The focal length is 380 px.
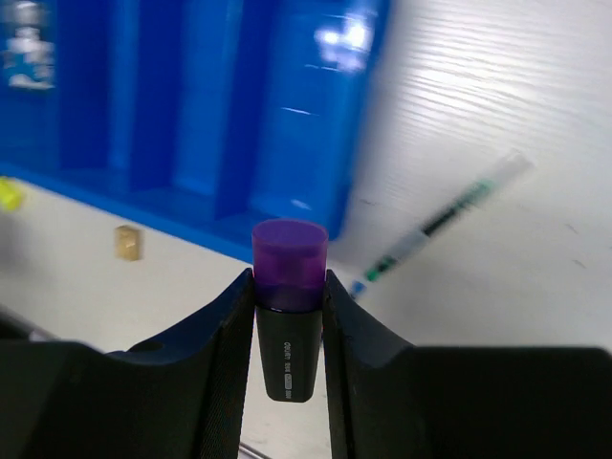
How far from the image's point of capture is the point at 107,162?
0.370m

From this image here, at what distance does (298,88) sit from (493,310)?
222 millimetres

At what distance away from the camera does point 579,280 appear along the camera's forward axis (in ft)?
0.827

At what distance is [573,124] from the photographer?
23.3 cm

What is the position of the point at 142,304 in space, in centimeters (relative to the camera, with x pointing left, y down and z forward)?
(17.9, 7.6, 40.7)

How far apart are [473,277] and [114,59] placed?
363 mm

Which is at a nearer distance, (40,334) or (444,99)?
(444,99)

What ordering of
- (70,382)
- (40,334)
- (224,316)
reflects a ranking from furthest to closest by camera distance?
1. (40,334)
2. (224,316)
3. (70,382)

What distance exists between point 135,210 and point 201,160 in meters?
0.082

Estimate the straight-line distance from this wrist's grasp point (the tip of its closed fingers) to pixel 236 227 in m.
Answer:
0.140

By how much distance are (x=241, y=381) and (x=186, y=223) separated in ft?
0.603

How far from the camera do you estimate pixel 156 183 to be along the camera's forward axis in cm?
33.5

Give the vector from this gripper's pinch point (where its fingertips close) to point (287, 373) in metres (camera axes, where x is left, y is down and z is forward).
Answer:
(0.001, 0.040, 0.004)

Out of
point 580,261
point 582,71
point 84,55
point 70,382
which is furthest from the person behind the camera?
point 84,55

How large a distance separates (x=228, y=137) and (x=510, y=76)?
0.646 ft

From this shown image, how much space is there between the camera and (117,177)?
1.135 feet

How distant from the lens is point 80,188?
29.5 cm

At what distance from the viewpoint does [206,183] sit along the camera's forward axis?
1.094ft

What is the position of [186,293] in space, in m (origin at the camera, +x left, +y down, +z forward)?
(0.122, 0.059, 0.381)

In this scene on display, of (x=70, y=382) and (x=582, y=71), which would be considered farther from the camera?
(x=582, y=71)

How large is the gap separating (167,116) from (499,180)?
27.2cm

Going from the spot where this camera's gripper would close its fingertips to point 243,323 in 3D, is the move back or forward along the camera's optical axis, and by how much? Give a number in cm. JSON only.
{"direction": "back", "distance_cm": 4.6}

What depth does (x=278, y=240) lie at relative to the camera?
12.8 cm

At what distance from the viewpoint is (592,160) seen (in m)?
0.234

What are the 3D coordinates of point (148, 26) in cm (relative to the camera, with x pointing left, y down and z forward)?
(12.1, -16.0, 28.4)

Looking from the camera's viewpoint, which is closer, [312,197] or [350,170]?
[350,170]

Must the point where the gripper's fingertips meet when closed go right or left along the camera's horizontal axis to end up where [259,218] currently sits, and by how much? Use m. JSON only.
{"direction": "left", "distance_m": 0.032}
